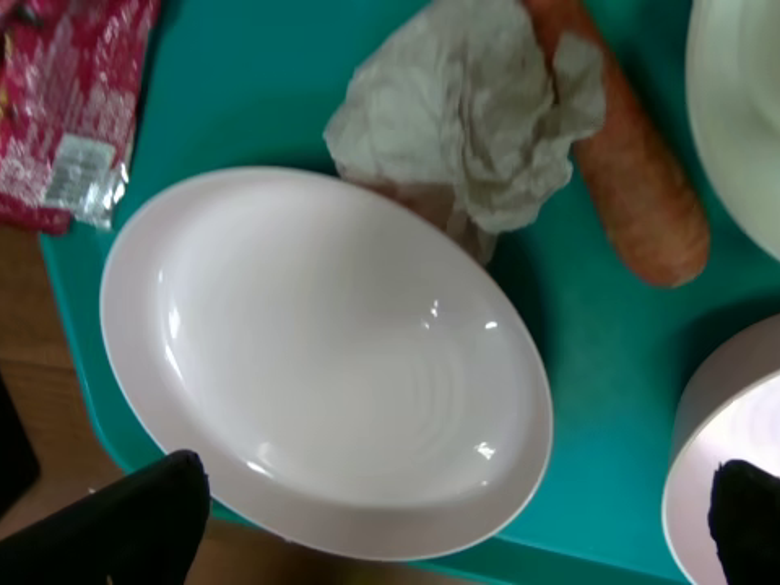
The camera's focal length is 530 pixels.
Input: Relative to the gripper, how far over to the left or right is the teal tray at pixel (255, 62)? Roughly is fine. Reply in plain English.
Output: Seen from the wrist camera, the teal tray at pixel (255, 62) is offset from the fingertips by 7 centimeters to the left.
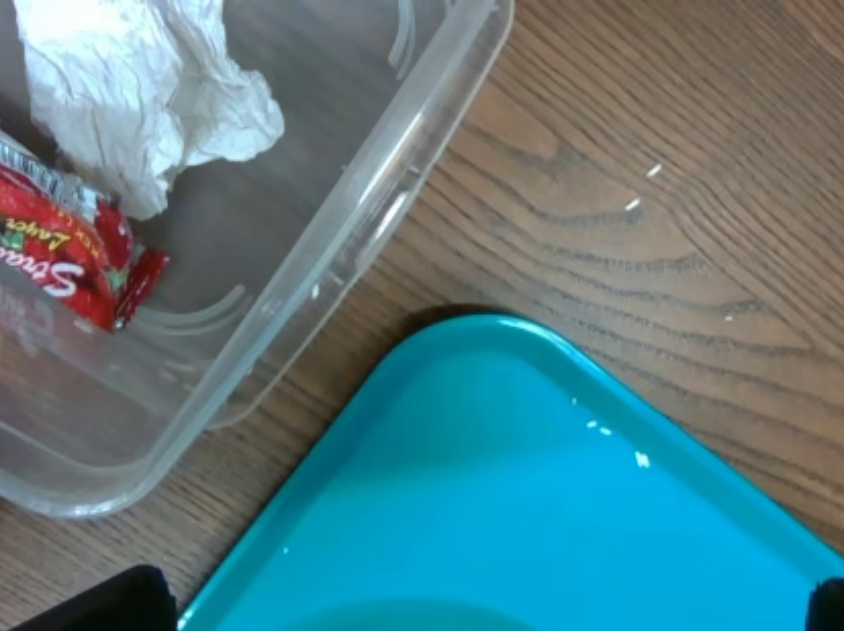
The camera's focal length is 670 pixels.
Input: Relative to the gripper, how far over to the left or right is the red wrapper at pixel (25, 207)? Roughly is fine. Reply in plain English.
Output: Seen from the wrist camera, the red wrapper at pixel (25, 207) is offset from the fingertips by 13 centimeters to the left.
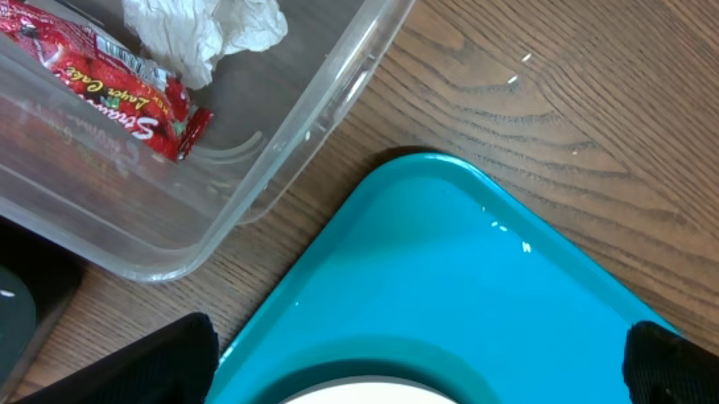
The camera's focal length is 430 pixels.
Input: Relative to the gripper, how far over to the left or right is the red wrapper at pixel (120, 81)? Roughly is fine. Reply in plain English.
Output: Seen from the wrist camera, the red wrapper at pixel (120, 81) is offset from the fingertips by 13 centimeters to the left.
